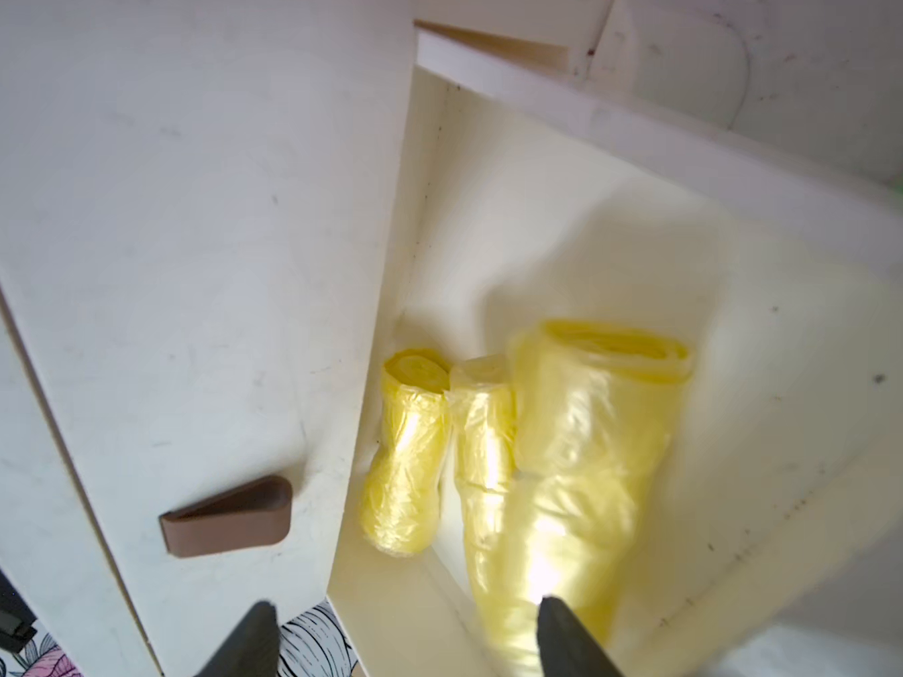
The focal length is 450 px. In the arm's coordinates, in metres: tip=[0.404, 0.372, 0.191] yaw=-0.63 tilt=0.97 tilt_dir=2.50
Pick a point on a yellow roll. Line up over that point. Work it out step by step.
Yellow roll: pixel (482, 403)
Where the gripper would land: (605, 486)
Error right in the image ≈ -0.040 m
Error up in the image ≈ 0.011 m
Image right, in the arm's axes = (cos(yaw), sin(yaw)) = (cos(-0.63), sin(-0.63)) = (0.808, -0.589)
Image up, in the arm's axes = (-sin(yaw), cos(yaw)) = (0.589, 0.808)
Move = error right * image right + error up * image up = -0.040 * (0.808, -0.589) + 0.011 * (0.589, 0.808) = (-0.026, 0.032) m
New position = tip + move = (0.404, 0.372) + (-0.026, 0.032) = (0.378, 0.404) m
Distance to move = sqrt((-0.026)^2 + 0.032^2) = 0.041 m
Lined up to begin with (within 0.02 m)? 0.041 >= 0.02, so no
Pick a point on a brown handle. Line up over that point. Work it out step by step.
Brown handle: pixel (245, 517)
Where the gripper would land: (605, 486)
Error right in the image ≈ -0.062 m
Error up in the image ≈ -0.014 m
Image right, in the arm's axes = (cos(yaw), sin(yaw)) = (cos(-0.63), sin(-0.63)) = (0.808, -0.589)
Image up, in the arm's axes = (-sin(yaw), cos(yaw)) = (0.589, 0.808)
Move = error right * image right + error up * image up = -0.062 * (0.808, -0.589) + (-0.014) * (0.589, 0.808) = (-0.058, 0.025) m
New position = tip + move = (0.404, 0.372) + (-0.058, 0.025) = (0.346, 0.397) m
Distance to move = sqrt((-0.058)^2 + 0.025^2) = 0.063 m
Lined up to begin with (within 0.02 m)? 0.063 >= 0.02, so no
